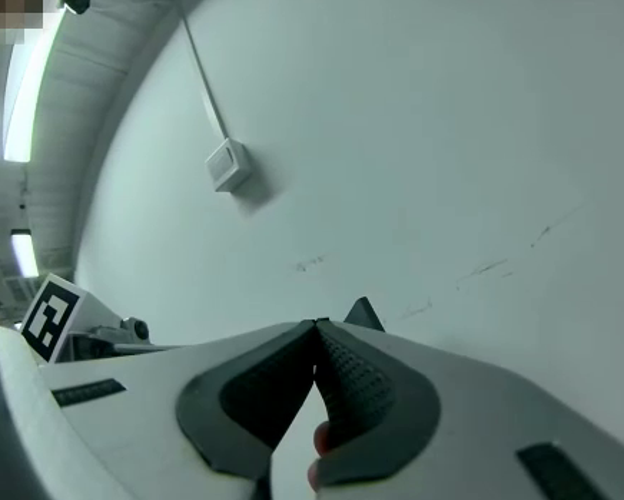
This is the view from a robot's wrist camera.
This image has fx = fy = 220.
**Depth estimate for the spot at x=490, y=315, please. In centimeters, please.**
around 28.2 cm

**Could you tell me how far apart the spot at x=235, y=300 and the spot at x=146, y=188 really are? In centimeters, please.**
around 58.0 cm

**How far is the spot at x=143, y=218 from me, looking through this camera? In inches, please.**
around 28.1 in

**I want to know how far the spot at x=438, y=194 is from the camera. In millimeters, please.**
around 291 mm

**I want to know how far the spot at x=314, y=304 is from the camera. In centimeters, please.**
around 41.6 cm

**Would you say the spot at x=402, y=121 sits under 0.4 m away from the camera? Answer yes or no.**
yes

